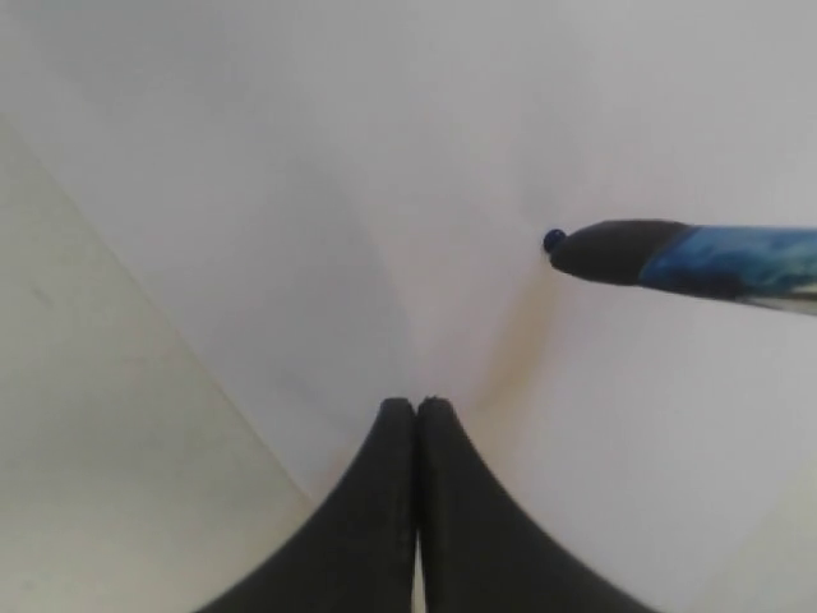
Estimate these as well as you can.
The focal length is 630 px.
up or down, tool frame, gripper line to the white paper at (321, 192), how far
(Unit: metres) Round it. Use a full sentence. -> To line the gripper up with the white paper at (321, 192) in its own frame, it must move 0.04 m up.
Say whether the white paper at (321, 192) is left of the gripper. -> yes
How far forward along the gripper's axis does the white paper at (321, 192) sit relative to the gripper's fingertips? (Unit: metres) Round it. Use a full sentence. -> The fingertips would draw even with the white paper at (321, 192) after a forward move of 0.02 m.
